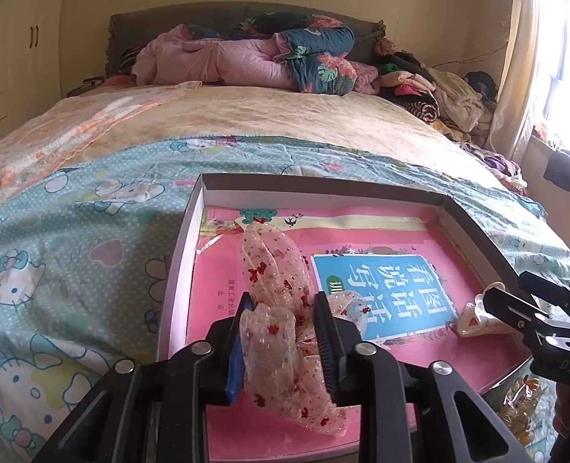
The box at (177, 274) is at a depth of 14.5cm.
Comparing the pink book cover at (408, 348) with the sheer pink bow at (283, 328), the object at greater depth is the pink book cover.
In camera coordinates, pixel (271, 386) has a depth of 9.2cm.
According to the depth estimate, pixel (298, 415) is 9.1cm from the camera.
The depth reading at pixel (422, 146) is 62.2cm.
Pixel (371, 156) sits 42.4cm from the camera.
